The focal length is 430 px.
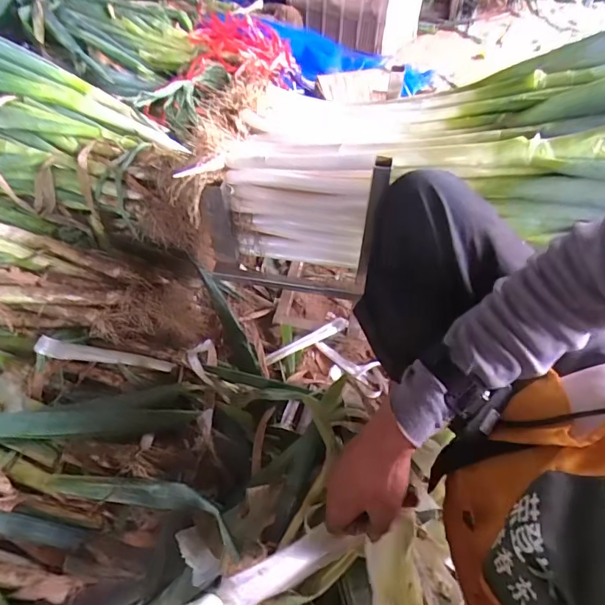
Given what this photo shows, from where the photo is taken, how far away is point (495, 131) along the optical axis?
0.59 metres

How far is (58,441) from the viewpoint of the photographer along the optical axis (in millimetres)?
675

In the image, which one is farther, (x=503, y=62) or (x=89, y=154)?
(x=503, y=62)

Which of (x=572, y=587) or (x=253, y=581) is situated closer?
(x=572, y=587)

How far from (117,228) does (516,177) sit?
0.79 metres

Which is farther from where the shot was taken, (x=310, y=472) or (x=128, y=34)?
(x=128, y=34)

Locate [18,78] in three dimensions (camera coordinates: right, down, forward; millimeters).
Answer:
(-628, -496, 960)

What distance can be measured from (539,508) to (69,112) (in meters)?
1.09

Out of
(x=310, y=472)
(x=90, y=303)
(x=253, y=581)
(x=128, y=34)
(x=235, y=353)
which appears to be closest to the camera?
(x=253, y=581)

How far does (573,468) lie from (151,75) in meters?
1.32

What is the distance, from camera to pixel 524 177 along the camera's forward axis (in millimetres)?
563

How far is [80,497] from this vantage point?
619 mm

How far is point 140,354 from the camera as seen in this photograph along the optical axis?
79.4 centimetres

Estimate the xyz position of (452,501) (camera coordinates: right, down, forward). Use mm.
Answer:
(156, 208, 453)

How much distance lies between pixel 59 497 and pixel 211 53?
3.851 feet

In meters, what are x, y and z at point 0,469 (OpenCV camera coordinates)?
(-0.432, 0.239, 0.620)

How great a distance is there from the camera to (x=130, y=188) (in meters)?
0.90

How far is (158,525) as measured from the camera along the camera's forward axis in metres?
0.61

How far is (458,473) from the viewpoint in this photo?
1.498 ft

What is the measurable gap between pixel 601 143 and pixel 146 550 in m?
0.78

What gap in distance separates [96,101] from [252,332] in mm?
662

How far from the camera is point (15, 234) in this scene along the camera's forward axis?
2.785 ft

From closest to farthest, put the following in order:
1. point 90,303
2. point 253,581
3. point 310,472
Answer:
point 253,581, point 310,472, point 90,303
